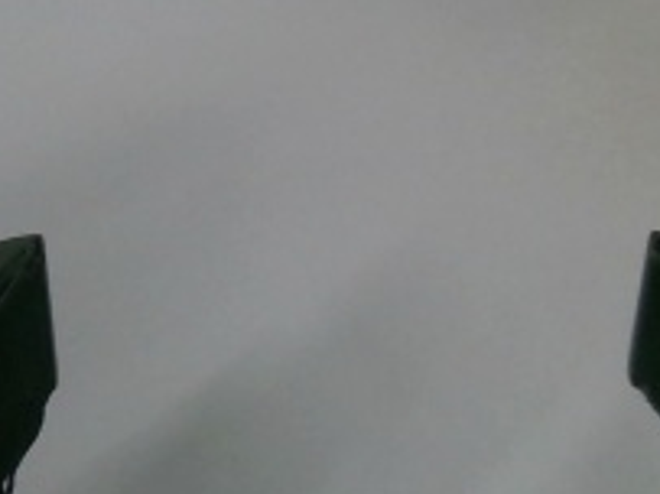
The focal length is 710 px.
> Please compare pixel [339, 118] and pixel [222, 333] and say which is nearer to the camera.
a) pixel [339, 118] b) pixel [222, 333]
b
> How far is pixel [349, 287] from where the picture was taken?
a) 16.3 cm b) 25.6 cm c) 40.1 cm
a
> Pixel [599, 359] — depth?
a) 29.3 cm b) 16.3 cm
b
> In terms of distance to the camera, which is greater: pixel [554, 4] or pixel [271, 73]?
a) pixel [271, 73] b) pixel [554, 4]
b
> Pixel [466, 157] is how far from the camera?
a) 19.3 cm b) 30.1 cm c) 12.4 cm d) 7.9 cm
a
